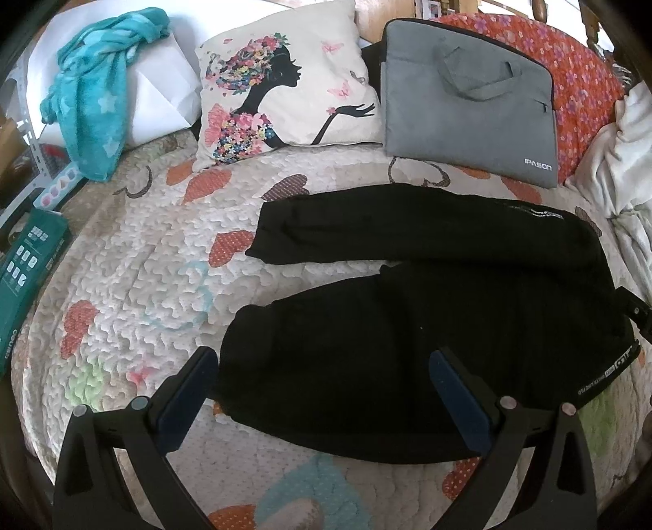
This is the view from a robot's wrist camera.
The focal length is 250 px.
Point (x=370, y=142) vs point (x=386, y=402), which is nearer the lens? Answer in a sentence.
Point (x=386, y=402) is closest.
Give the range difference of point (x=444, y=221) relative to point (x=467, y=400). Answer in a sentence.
The gap is 6.9 inches.
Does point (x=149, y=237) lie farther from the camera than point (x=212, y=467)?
Yep.
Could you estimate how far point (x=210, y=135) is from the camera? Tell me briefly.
15.0 inches, roughly.
